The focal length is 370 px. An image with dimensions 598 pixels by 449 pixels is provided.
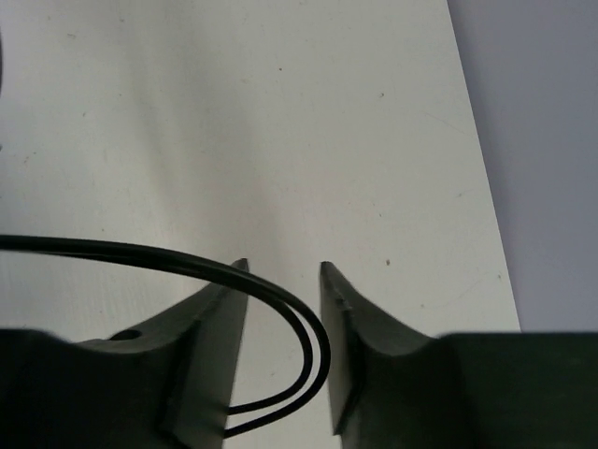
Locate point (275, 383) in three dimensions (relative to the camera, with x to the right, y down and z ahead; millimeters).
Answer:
(-23, 145, 344)

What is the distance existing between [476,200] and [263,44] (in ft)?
1.15

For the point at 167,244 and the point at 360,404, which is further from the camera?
the point at 167,244

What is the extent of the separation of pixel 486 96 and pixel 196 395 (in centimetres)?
57.8

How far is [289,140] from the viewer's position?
38.1 cm

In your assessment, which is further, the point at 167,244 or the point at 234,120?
the point at 234,120

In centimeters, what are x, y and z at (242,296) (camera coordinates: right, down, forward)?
(-2.2, 2.5, 14.0)

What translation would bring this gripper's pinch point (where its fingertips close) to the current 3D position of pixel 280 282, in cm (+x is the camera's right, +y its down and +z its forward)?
(-1.2, 3.5, 20.9)

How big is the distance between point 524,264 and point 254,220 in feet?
1.31

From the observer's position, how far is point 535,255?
498mm

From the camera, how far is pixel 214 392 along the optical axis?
0.301 ft

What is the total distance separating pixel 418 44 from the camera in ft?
1.60

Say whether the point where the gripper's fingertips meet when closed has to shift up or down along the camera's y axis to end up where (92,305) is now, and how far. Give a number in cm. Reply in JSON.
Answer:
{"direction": "down", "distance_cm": 4.2}

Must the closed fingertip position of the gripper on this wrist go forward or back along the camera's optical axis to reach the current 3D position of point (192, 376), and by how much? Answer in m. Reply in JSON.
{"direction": "back", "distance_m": 0.078}

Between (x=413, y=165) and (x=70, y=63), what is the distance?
373 millimetres

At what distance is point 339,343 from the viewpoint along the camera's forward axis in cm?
9.5

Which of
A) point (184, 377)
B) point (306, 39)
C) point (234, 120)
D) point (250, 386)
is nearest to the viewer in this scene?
point (184, 377)

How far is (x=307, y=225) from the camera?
380 millimetres

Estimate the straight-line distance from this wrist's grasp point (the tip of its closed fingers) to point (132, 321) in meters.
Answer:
0.20

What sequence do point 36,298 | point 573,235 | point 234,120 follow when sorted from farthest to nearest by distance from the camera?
point 573,235, point 234,120, point 36,298

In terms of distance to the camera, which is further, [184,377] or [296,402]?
[296,402]

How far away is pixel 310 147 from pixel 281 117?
0.142ft

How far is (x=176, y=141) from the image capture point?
32.8 cm

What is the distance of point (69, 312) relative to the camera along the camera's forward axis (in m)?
0.28

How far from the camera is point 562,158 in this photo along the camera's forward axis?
0.45 m

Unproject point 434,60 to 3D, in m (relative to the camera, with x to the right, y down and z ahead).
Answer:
(0.186, -0.234, 0.500)

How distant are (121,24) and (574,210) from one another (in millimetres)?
538
